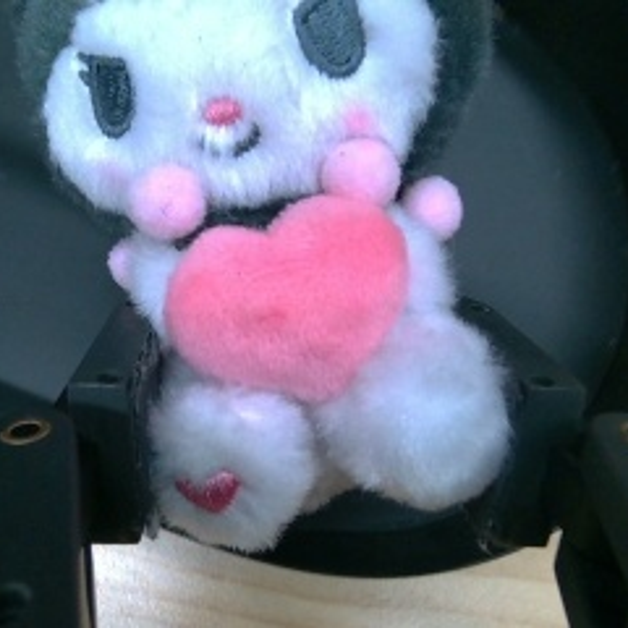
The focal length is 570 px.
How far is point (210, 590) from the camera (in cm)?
13.6
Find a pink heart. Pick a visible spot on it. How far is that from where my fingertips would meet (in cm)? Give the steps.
Where the fingertips would meet: pixel (297, 346), depth ~ 11.2 cm
Pink heart: pixel (289, 294), depth ~ 6.8 cm
Forward = object depth - fingertip depth = 6.8 - 11.2 = -4.4 cm
Right of the fingertips ~ -0.5 cm
Down from the fingertips ~ -0.9 cm
Total distance = sqrt(forward**2 + right**2 + down**2) = sqrt((-4.4)**2 + (-0.5)**2 + (-0.9)**2) = 4.5 cm
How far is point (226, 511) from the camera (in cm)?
7.7
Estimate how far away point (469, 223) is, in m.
0.146
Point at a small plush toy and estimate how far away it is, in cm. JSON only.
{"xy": [247, 116], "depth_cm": 7.4}
